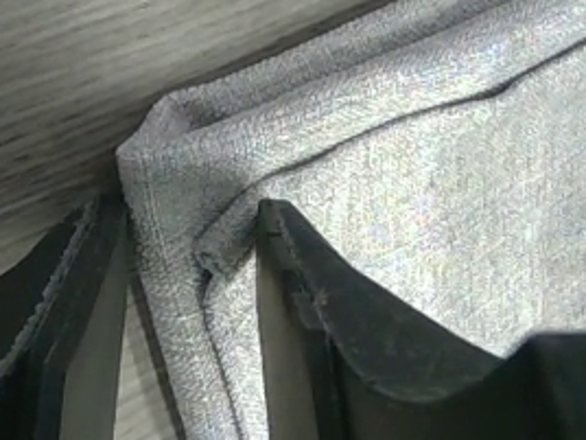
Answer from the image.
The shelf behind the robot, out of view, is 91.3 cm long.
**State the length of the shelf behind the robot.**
91.3 cm

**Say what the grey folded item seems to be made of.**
It seems to be made of soft woven or knitted fabric.

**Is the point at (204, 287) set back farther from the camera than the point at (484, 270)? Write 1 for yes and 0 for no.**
0

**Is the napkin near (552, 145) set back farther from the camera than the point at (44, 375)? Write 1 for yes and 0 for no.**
1

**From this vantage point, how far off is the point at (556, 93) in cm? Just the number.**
20.3

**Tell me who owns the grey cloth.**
Can't tell from the photo.

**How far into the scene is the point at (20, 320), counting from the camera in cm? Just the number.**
8.7

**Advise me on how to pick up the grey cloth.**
Pinch a folded edge and lift gently.

